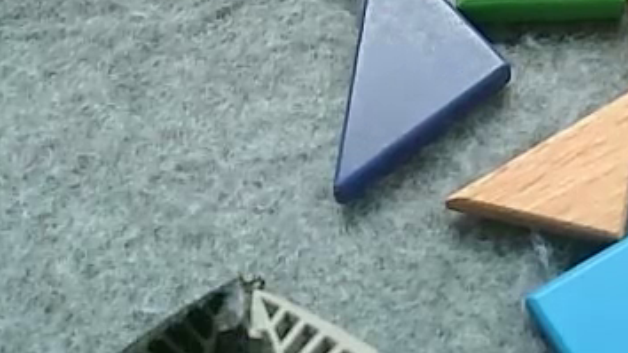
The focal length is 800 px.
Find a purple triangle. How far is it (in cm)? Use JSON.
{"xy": [410, 70], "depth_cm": 17.3}
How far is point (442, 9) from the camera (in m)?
0.176
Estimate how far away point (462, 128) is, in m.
0.175
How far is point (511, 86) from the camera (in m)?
0.175
